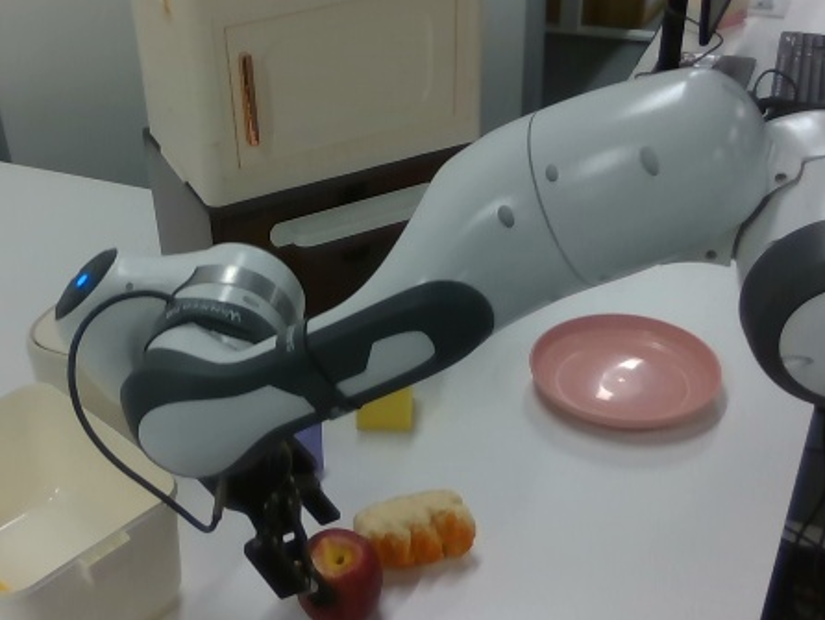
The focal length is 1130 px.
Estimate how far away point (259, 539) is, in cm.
88.8
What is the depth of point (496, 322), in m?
0.658
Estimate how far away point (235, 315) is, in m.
0.746
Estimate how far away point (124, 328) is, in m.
0.803
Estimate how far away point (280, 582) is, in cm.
90.5
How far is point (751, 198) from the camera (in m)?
0.602
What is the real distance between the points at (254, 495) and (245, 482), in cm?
1.5
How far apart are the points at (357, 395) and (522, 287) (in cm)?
11.7
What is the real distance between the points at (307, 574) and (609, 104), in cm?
46.7
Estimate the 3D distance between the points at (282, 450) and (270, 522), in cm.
5.8
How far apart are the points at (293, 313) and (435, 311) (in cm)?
16.6
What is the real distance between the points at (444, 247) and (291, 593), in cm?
37.6
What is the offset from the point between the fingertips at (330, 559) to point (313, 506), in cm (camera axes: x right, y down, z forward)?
-1.3, -4.2, 2.5
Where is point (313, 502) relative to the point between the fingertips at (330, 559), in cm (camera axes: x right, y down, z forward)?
-1.4, -4.6, 2.3
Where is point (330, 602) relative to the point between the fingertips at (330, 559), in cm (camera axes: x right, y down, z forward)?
-0.3, 2.4, -4.9
